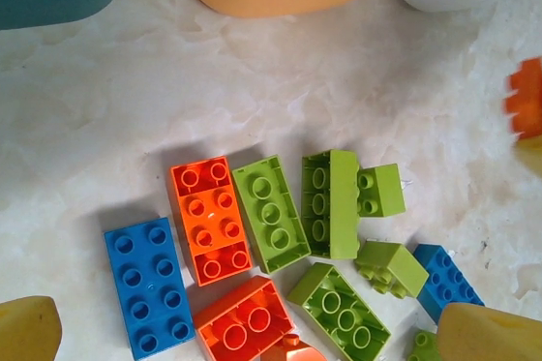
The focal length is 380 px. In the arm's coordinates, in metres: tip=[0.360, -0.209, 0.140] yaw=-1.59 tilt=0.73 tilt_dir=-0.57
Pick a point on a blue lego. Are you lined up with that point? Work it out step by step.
Blue lego: at (149, 289)
Where the gripper would land if it went straight down: (158, 277)
Error right in the image ≈ -0.005 m
Error up in the image ≈ -0.006 m
Image right, in the arm's axes = (cos(yaw), sin(yaw)) = (cos(-1.59), sin(-1.59)) = (-0.019, -1.000)
Image up, in the arm's axes = (-sin(yaw), cos(yaw)) = (1.000, -0.019)
Move = error right × image right + error up × image up = -0.005 × (-0.019, -1.000) + (-0.006) × (1.000, -0.019) = (-0.006, 0.005) m
Goal = tip + move = (0.360, -0.209) + (-0.006, 0.005) = (0.354, -0.204) m
Length of the move = √((-0.006)² + 0.005²) = 0.008 m
Lined up (within 0.02 m)? 0.008 < 0.02, so yes
